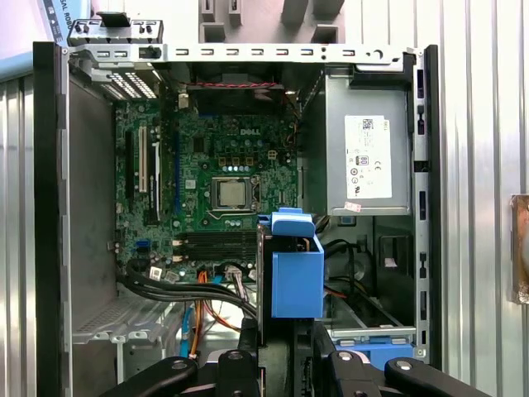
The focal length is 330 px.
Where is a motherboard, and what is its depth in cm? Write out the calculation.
Position in the image: (197, 175)
Opposite edges: (115, 190), (296, 193)
Size in pixels = √((296 - 115)² + (193 - 190)²) = 181 px
Real size ≈ 24.2 cm
Distance from the camera = focal length × real size / size in pixels = 330 × 24.2 / 181 = 44.1 cm
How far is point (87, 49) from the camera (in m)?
0.281
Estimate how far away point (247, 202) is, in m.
0.436
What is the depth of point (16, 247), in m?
0.445
